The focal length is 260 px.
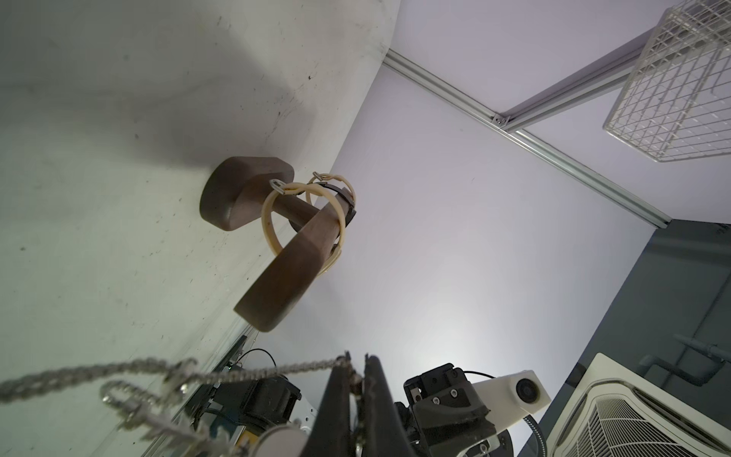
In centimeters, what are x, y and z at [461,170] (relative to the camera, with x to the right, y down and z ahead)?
(30.5, -15.4, 76.6)

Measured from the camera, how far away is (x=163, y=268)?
6.38 inches

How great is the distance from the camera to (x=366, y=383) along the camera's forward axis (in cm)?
7.8

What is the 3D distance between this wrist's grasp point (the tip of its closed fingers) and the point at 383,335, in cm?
77.4

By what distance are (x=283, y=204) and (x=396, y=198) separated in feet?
1.99

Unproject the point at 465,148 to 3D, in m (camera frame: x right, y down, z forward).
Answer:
(0.314, -0.214, 0.760)

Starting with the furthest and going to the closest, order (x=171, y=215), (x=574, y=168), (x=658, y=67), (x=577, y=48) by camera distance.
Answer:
(x=574, y=168)
(x=577, y=48)
(x=658, y=67)
(x=171, y=215)

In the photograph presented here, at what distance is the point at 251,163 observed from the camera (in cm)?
18.9

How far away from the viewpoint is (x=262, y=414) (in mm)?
437

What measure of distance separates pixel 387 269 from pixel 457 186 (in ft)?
1.04

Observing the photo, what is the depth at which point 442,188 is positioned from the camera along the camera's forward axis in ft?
2.53

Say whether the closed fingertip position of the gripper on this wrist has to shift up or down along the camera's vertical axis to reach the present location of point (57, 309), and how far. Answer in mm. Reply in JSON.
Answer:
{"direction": "up", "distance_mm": 18}

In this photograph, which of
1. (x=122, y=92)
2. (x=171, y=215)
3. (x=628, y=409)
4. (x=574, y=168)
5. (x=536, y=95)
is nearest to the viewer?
(x=122, y=92)

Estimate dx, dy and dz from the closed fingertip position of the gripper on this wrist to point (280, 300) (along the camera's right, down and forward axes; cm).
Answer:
(-3.4, -2.1, 1.3)

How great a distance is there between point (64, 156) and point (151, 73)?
3.9 centimetres

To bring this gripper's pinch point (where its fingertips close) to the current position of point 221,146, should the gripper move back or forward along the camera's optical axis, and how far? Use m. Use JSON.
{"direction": "forward", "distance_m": 0.066}

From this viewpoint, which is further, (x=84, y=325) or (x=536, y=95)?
(x=536, y=95)

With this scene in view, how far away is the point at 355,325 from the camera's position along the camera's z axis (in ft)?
2.66

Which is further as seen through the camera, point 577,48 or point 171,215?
point 577,48

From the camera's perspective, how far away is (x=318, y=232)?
139 mm

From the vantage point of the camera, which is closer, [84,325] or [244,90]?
[84,325]

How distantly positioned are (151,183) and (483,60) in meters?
0.67

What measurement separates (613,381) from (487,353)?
1.67 m

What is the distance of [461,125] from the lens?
0.75 metres

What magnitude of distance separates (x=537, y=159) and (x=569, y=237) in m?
0.25

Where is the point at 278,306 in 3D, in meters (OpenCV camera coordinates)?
(-0.034, 0.032, 0.108)

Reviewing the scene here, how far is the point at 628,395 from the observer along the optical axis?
1.59 meters
